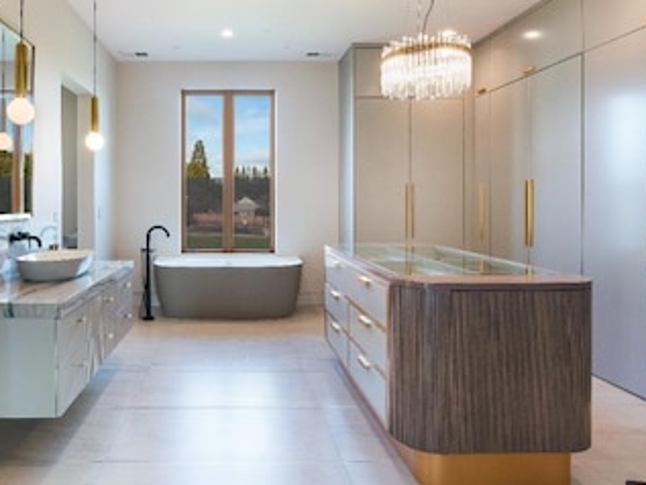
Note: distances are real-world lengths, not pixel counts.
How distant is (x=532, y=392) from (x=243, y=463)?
1397mm

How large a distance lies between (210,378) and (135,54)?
12.7 feet

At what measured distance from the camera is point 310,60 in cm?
625

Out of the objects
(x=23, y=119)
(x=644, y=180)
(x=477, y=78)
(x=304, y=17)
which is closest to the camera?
(x=23, y=119)

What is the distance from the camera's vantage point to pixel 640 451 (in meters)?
3.23

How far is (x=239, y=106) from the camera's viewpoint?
20.7 ft

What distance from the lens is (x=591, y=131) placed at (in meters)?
4.17

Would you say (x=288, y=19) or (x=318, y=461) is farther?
(x=288, y=19)

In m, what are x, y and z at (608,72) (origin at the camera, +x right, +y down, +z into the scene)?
(1.96, -1.24, 3.97)

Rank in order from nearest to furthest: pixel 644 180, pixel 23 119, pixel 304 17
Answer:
pixel 23 119 < pixel 644 180 < pixel 304 17

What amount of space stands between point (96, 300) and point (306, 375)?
1.77 metres

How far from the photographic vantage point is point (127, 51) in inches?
214

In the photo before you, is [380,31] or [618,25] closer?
[618,25]

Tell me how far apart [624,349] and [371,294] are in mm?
2128

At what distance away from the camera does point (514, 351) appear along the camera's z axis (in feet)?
8.30

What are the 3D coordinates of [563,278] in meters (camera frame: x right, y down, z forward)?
(1.07, 0.14, 2.65)

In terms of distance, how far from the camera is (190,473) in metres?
2.55

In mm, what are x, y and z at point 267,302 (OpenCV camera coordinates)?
(-661, 630, 5713)

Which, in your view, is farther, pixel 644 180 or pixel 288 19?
pixel 288 19

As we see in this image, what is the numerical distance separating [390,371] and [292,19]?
355cm

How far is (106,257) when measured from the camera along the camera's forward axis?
5665 millimetres

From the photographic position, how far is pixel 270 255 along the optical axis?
6405 millimetres

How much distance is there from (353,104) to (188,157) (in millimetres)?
2131
